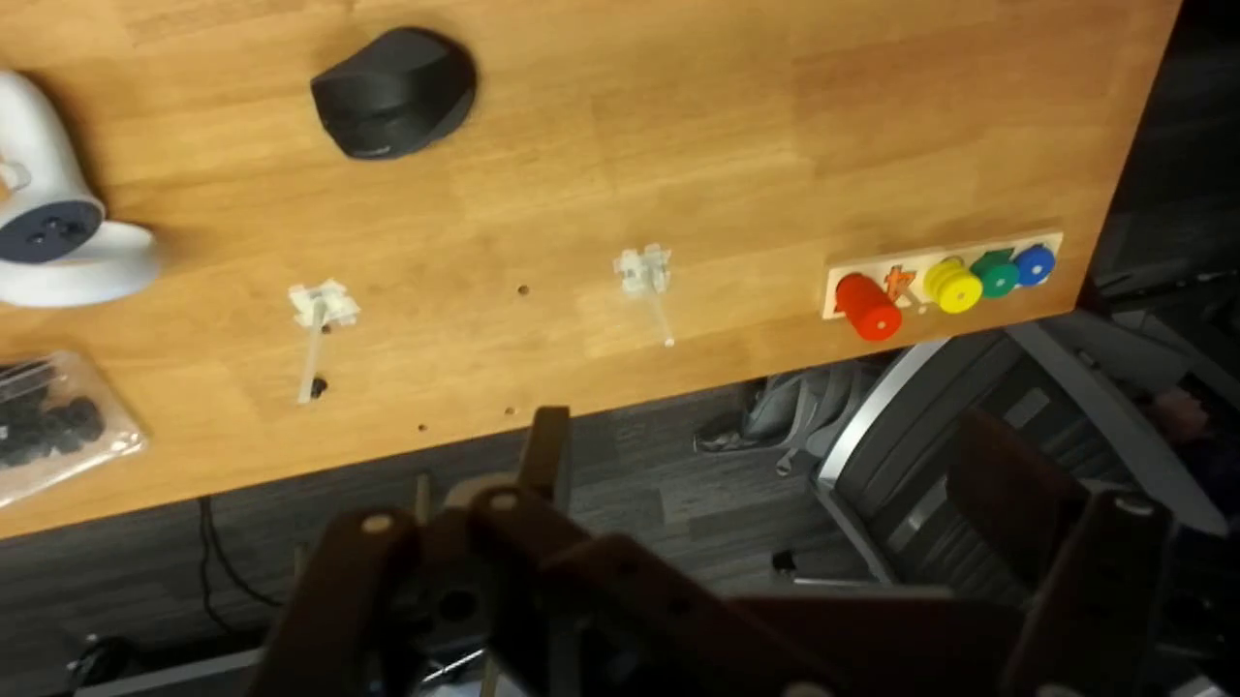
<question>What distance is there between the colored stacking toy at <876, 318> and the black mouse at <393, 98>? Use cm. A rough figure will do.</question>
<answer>39 cm</answer>
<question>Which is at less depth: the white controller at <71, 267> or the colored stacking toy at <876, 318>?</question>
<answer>the white controller</answer>
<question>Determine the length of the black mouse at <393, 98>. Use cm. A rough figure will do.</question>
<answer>10 cm</answer>
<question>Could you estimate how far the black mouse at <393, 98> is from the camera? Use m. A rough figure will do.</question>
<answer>0.43 m</answer>
